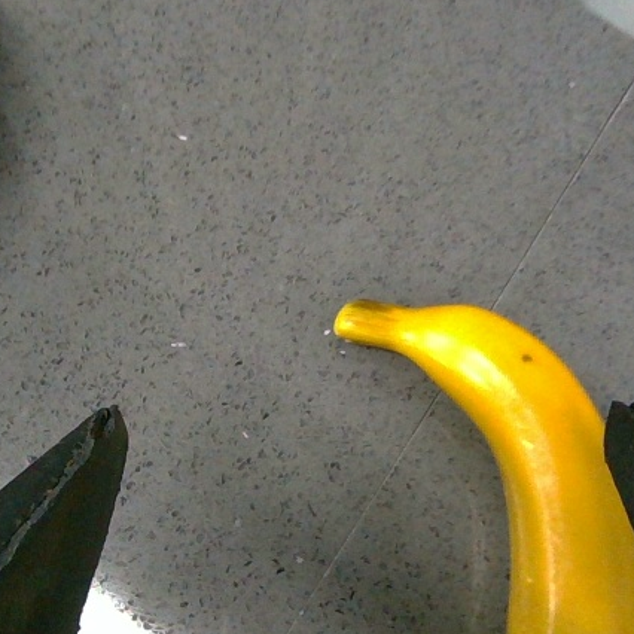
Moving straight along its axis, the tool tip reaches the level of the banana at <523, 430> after 8cm.
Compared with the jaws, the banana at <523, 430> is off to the right.
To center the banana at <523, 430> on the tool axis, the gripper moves 7cm to the right and 7cm down.
